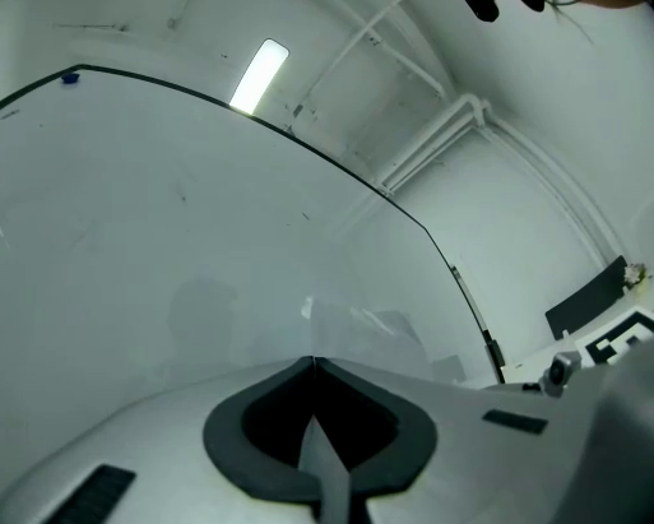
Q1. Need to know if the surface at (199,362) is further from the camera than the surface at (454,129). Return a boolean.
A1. False

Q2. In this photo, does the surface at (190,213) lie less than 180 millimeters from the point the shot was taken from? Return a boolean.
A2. True

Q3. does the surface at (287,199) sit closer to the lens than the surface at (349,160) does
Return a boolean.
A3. True

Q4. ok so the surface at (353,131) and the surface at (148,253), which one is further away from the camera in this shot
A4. surface at (353,131)

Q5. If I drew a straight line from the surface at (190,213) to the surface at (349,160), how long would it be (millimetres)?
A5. 2703

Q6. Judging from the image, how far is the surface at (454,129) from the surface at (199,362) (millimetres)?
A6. 2421

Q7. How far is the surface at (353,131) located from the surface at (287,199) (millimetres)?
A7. 2497

